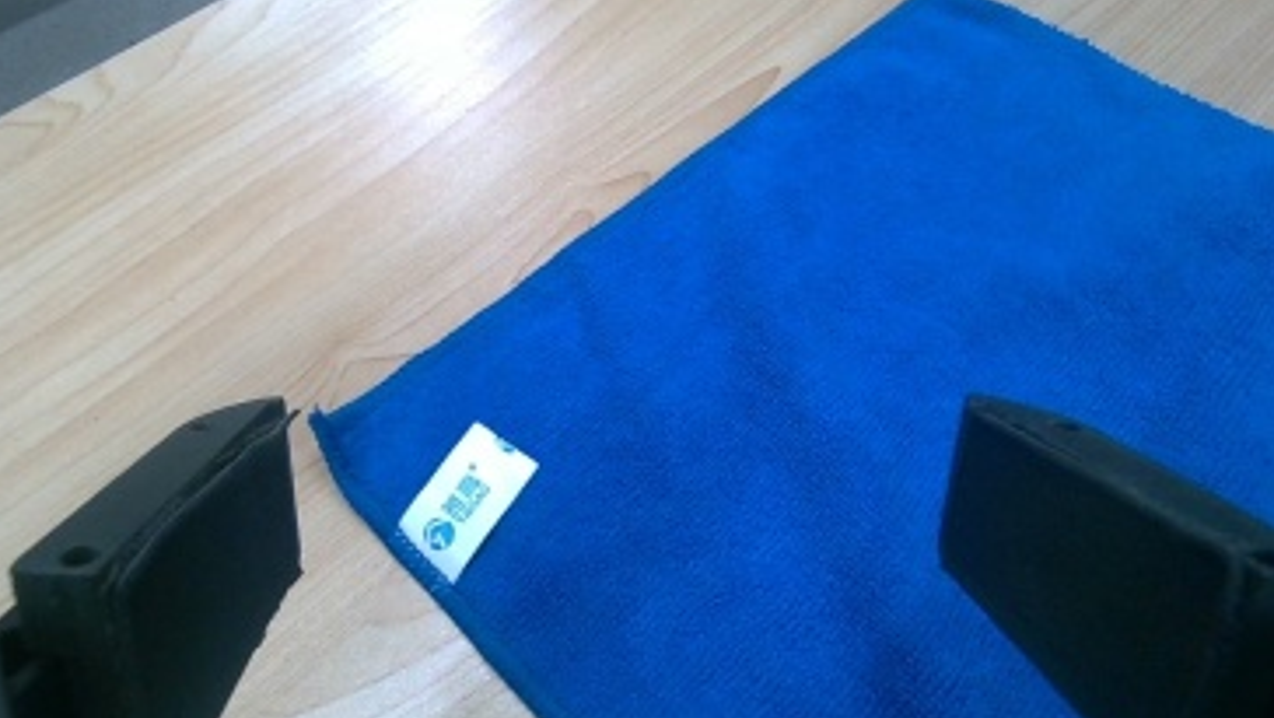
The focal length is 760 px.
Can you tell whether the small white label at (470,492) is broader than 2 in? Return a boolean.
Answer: False
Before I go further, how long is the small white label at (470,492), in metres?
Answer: ~0.035 m
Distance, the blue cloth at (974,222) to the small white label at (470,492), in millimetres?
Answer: ~175 mm
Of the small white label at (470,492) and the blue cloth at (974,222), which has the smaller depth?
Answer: The small white label
